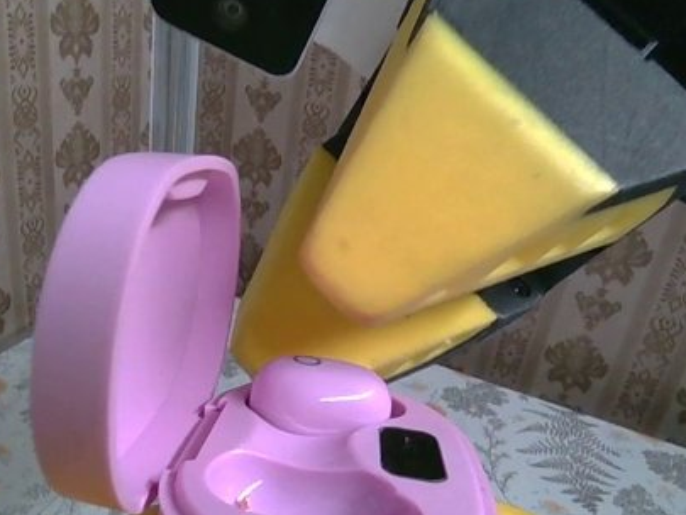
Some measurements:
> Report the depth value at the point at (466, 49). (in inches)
~3.5 inches
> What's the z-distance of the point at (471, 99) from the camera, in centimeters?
~8.8 centimeters
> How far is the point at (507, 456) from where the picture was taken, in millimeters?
~600 millimeters
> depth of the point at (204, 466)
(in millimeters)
~74 millimeters
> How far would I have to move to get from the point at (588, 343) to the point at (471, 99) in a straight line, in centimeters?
~69.6 centimeters
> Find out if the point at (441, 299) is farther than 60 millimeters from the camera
yes
